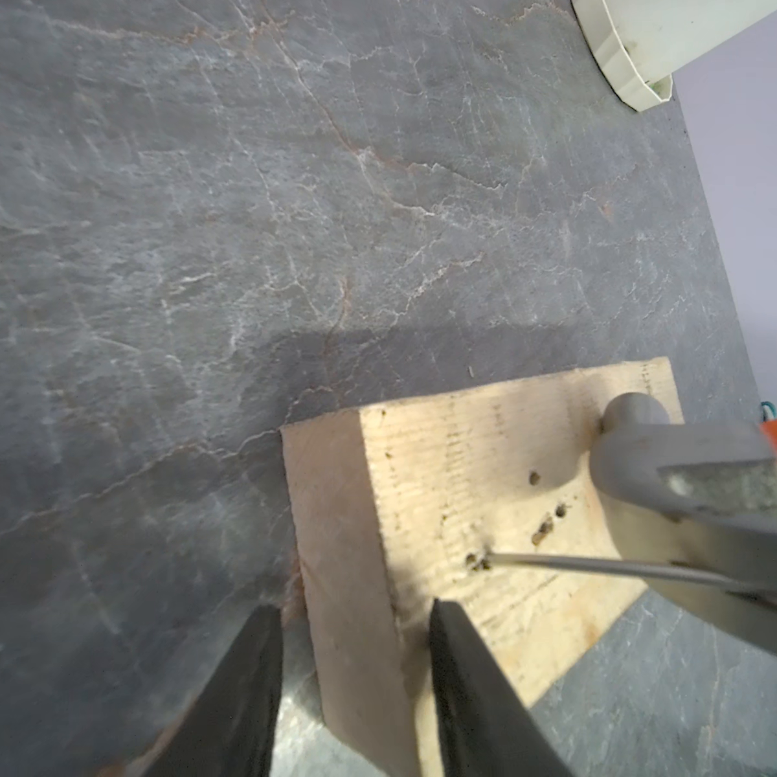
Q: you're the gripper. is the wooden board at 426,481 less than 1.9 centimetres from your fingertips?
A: Nope.
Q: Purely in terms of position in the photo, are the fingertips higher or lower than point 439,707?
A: Higher.
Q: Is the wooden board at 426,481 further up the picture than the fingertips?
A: Yep.
